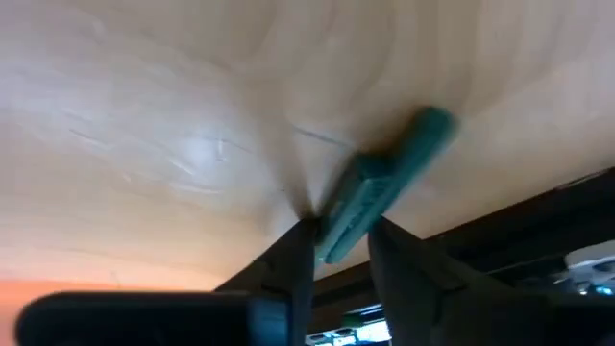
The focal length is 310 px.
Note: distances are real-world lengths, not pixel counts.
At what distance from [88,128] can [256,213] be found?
0.048m

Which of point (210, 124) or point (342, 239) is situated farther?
point (342, 239)

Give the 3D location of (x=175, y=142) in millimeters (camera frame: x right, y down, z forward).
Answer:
(-28, -7, 66)

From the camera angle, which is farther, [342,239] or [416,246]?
[342,239]

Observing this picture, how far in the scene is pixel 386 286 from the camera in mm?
86

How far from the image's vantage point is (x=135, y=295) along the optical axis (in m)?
0.035

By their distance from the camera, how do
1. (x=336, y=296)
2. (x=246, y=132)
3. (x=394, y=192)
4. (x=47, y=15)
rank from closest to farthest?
(x=47, y=15) → (x=246, y=132) → (x=394, y=192) → (x=336, y=296)

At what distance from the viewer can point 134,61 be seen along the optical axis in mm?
50

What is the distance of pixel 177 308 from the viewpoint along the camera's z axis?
35 mm

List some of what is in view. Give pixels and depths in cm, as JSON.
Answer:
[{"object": "teal pen", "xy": [385, 183], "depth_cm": 8.2}]

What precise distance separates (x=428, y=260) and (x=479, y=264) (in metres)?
0.059

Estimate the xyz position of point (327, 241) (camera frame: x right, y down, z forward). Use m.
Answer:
(0.006, 0.023, 0.105)

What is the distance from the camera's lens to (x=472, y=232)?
0.113 meters

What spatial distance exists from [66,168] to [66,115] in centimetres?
1.8

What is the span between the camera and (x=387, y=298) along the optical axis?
86 millimetres

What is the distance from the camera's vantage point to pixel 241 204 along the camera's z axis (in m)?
0.089

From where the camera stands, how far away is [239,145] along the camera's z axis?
0.069 metres
